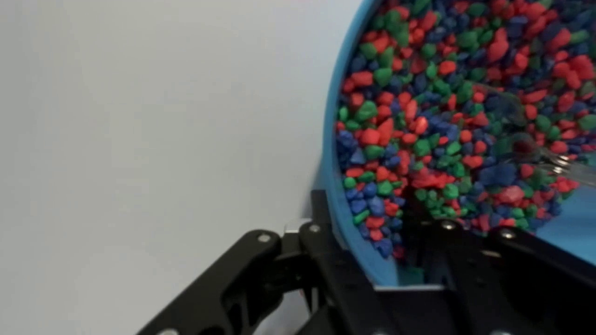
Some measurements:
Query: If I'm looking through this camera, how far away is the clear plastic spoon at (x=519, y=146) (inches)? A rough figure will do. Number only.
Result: 6
